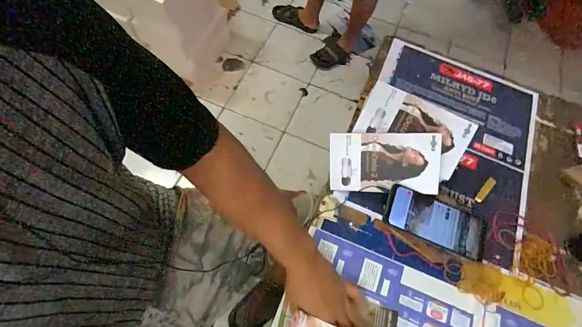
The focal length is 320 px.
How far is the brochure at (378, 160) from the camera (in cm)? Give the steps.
Opposite edges: (329, 162), (440, 165)
True size across the view ≈ 18.7 cm
Size in the image = √((440 − 329)² + (165 − 162)²) = 111 px
Distance = focal length × true size / size in the image = 320 × 18.7 / 111 = 53.9 cm
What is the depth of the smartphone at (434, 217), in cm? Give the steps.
Opposite edges: (387, 202), (483, 245)
True size across the view ≈ 17.0 cm
Size in the image = √((483 − 387)² + (245 − 202)²) = 105 px
Distance = focal length × true size / size in the image = 320 × 17.0 / 105 = 51.8 cm
